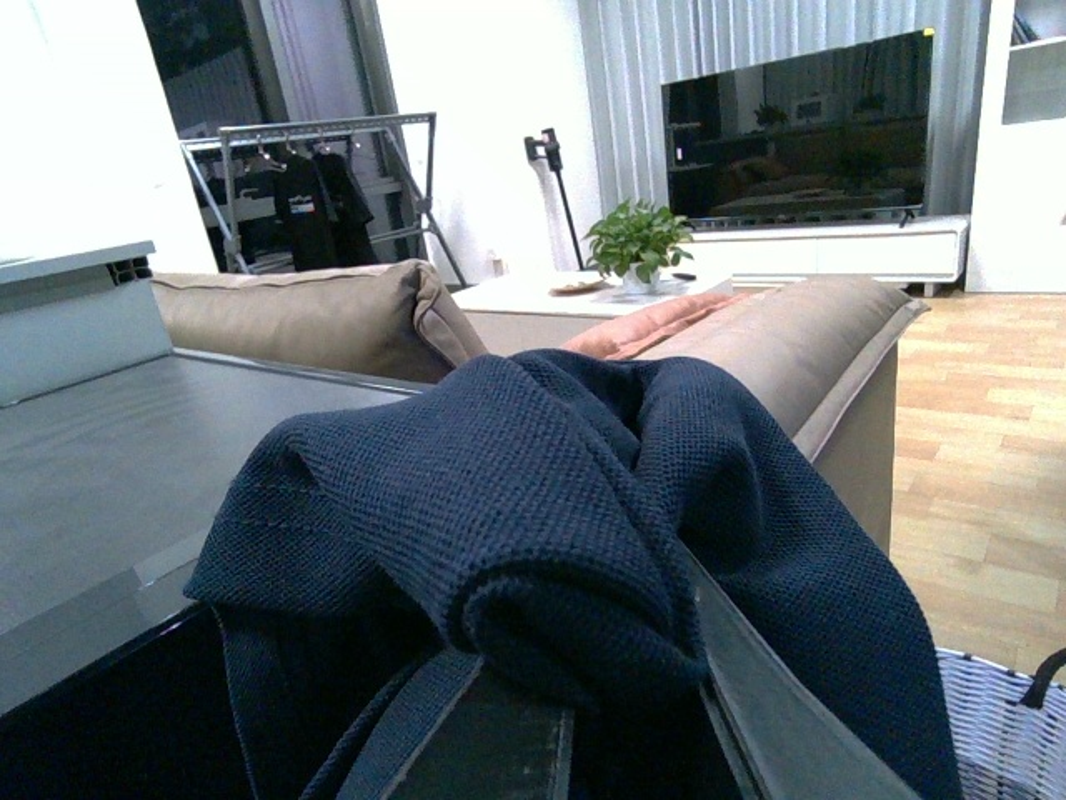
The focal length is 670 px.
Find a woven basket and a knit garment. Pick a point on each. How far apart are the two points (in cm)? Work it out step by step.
Woven basket: at (1008, 715), depth: about 68.5 cm
Knit garment: at (512, 507), depth: about 6.3 cm
Gap across the image: about 58.5 cm
Depth gap = 68.5 - 6.3 = 62.2 cm
Straight-line distance = sqrt(gap across the image^2 + depth gap^2) = sqrt(58.5^2 + 62.2^2) = 85.4 cm
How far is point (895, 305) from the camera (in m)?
1.125
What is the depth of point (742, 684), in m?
0.064
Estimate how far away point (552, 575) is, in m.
0.060
